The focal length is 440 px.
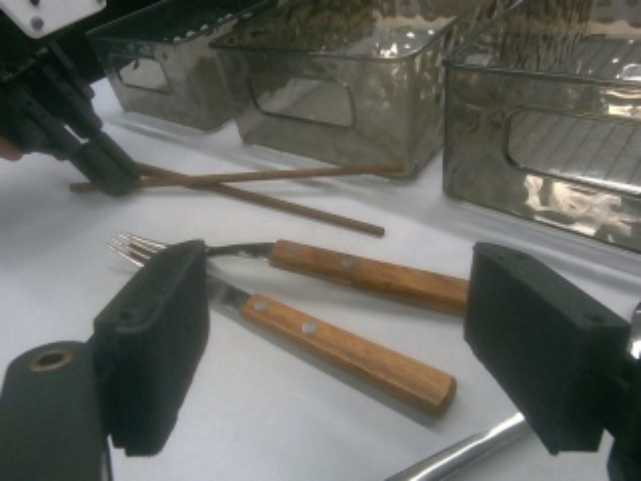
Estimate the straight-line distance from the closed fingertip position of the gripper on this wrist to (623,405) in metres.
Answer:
0.065

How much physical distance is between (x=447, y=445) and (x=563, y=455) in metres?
0.036

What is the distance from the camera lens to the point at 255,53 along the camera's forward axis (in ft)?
0.880

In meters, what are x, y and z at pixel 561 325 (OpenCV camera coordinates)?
(0.039, 0.014, 0.072)

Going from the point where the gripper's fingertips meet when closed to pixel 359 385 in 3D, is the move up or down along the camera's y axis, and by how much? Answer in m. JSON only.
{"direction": "down", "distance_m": 0.051}

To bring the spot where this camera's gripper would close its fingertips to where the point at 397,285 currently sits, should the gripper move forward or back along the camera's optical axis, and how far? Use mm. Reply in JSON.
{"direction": "forward", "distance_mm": 79}

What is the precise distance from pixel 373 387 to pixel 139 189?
23.1cm

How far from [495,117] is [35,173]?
0.364 metres

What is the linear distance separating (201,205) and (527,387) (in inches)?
9.53

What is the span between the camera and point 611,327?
2.67 inches

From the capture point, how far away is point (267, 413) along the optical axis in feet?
0.560

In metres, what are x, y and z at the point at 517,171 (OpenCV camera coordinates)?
(0.094, -0.033, 0.213)

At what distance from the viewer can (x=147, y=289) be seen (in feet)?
0.242

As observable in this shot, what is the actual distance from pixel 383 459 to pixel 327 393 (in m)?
0.033

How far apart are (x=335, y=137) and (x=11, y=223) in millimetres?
246

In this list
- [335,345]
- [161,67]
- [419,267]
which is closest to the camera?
[335,345]

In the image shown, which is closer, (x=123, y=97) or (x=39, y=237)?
(x=39, y=237)

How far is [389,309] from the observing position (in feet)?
0.657

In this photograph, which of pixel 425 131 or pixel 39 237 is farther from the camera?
pixel 39 237

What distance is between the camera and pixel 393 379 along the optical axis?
0.162 m

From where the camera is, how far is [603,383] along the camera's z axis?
70 millimetres

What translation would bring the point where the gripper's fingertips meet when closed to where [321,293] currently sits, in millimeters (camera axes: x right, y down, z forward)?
(-3, 19, 101)

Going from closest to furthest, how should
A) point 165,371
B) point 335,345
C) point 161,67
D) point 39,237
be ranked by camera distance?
point 165,371 → point 335,345 → point 39,237 → point 161,67

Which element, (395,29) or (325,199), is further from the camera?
(395,29)

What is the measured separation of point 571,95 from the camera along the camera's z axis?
0.578 ft

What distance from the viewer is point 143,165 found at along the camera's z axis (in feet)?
1.103

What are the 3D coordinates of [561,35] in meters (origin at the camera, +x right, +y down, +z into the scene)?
(0.178, -0.152, 0.330)
